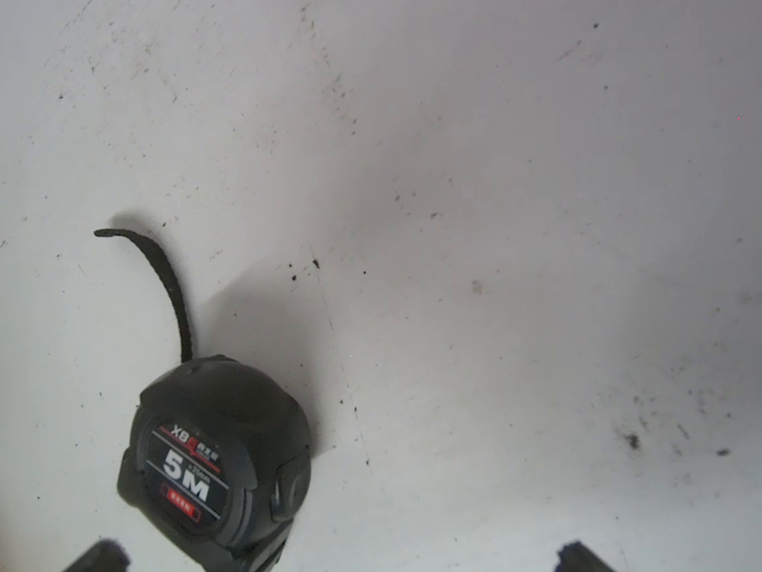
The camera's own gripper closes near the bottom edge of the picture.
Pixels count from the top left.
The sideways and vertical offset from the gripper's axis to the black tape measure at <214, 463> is 3.9cm left and 2.1cm down.
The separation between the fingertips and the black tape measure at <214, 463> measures 6.7cm.
